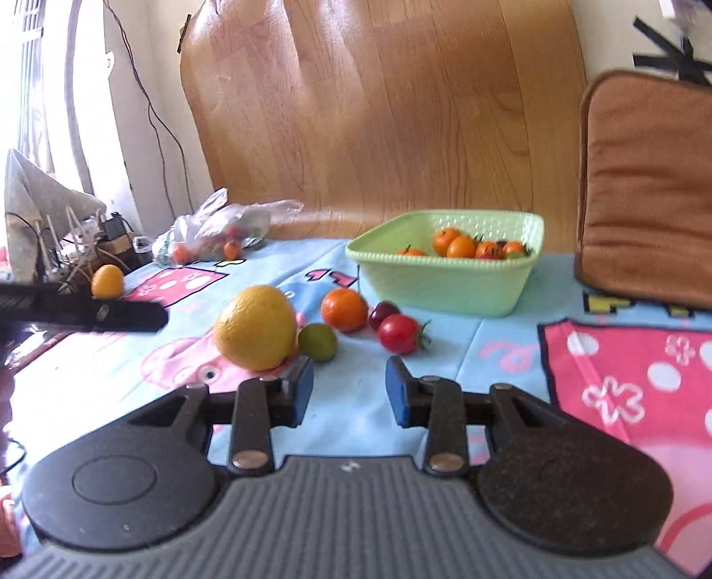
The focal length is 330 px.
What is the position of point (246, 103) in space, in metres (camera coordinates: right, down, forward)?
(-0.195, -0.355, 0.557)

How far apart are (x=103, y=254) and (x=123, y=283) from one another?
302 millimetres

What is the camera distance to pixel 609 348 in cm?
17.8

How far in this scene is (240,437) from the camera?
0.209 feet

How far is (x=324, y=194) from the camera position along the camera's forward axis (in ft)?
1.87

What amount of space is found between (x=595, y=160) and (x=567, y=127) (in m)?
0.05

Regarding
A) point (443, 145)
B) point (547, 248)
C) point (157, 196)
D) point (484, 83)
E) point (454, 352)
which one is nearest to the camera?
point (454, 352)

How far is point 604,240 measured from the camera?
31.7 centimetres

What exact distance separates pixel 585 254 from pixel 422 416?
13.96 inches

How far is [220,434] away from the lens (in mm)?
186

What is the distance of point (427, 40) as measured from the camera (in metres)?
0.33

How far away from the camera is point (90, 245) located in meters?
0.69

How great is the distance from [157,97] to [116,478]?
0.94 metres

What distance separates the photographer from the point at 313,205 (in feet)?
1.95

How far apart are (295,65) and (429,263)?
43.8cm

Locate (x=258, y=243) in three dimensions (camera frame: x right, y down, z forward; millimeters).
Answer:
(-163, -77, 595)

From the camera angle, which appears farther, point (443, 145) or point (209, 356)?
point (443, 145)

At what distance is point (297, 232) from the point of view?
1.937ft

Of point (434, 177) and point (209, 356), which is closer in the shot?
point (209, 356)

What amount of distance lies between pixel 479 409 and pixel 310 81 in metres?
0.54

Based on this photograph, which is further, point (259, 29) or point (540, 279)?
point (259, 29)

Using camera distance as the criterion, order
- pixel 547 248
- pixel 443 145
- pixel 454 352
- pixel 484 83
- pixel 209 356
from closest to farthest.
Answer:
1. pixel 454 352
2. pixel 209 356
3. pixel 484 83
4. pixel 547 248
5. pixel 443 145

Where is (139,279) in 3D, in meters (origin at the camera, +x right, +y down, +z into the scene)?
(-0.394, -0.012, 0.543)
